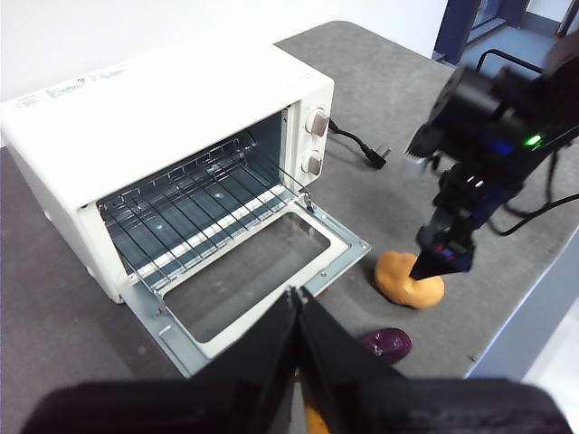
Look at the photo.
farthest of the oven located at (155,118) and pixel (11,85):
pixel (11,85)
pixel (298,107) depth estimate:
52 centimeters
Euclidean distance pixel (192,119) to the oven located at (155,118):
4 centimeters
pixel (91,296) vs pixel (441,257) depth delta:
8 centimeters
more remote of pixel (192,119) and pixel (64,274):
pixel (64,274)
